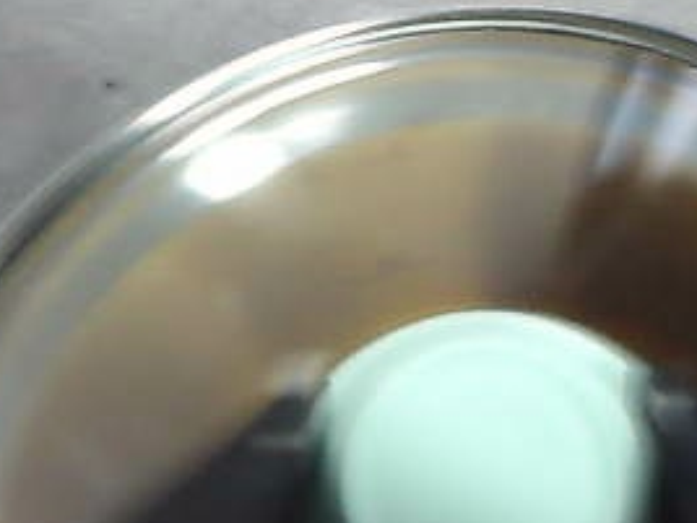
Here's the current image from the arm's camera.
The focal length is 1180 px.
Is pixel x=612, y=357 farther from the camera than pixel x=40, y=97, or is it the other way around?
Pixel x=40, y=97.
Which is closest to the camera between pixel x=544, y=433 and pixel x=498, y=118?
Pixel x=544, y=433.
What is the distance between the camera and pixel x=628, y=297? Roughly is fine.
Approx. 7 in.
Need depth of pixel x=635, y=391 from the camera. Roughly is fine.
Approx. 5 in.
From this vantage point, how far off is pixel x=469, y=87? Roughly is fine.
Approx. 7 in.
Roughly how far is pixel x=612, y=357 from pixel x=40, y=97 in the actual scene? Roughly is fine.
Approx. 11 in.
